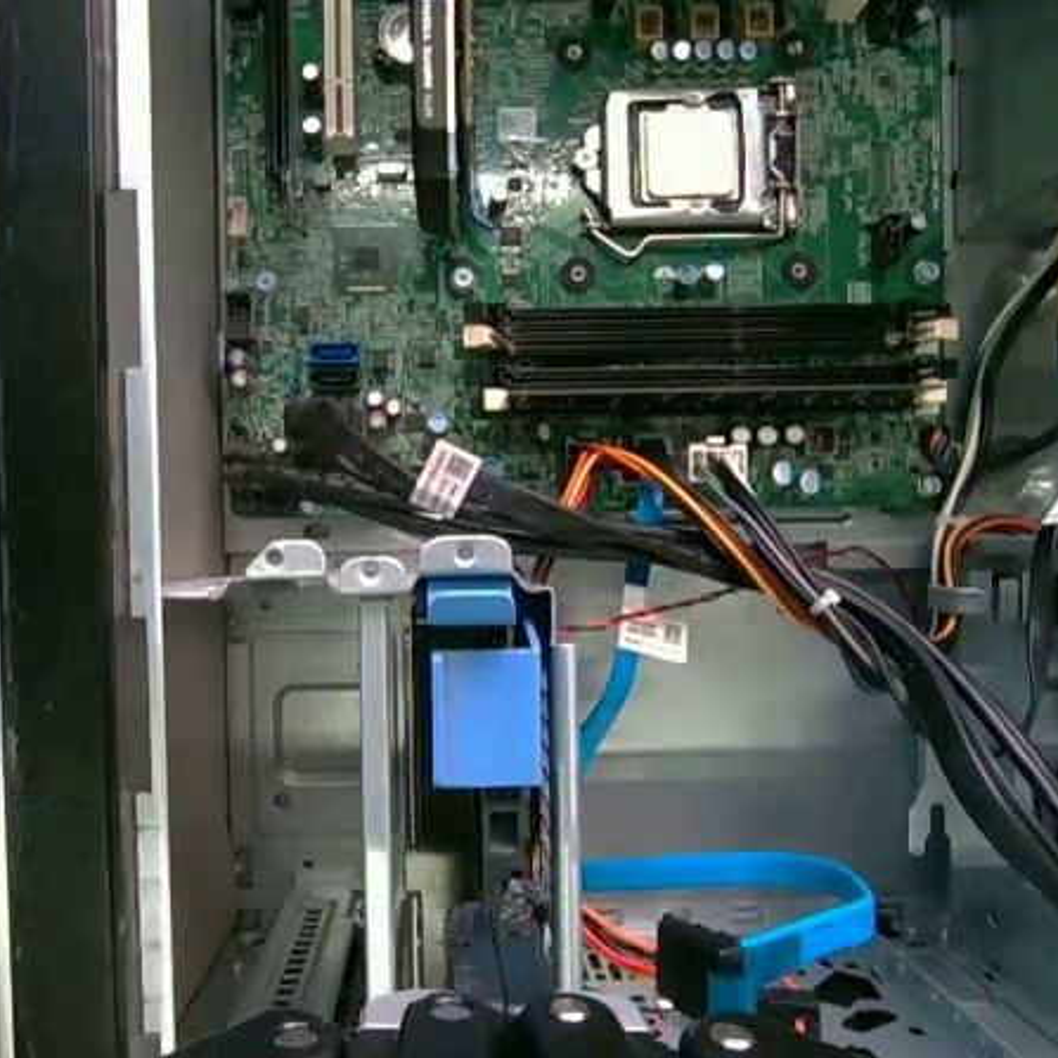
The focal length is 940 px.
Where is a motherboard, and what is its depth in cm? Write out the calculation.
Pixel: (533, 230)
Opposite edges: (226, 255), (945, 255)
Size in pixels = 945 - 226 = 719 px
True size ≈ 24.4 cm
Distance from the camera = focal length * true size / size in pixels = 940 * 24.4 / 719 = 31.9 cm
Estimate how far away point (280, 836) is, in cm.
33.4
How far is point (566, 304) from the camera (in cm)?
31.5
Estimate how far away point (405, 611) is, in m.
0.19
